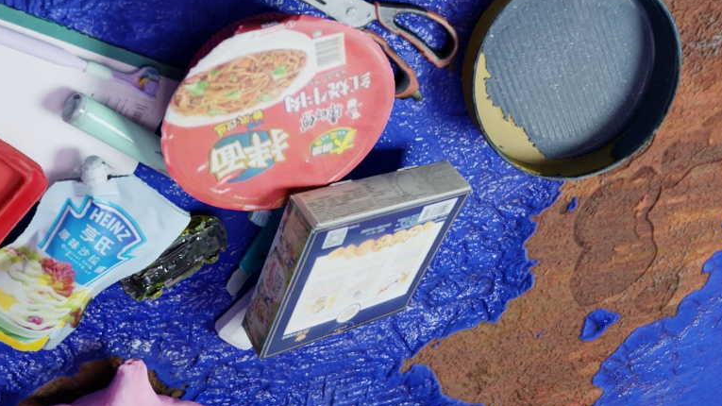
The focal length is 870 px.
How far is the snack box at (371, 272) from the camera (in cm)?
79.8
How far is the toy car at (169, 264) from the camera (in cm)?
77.2
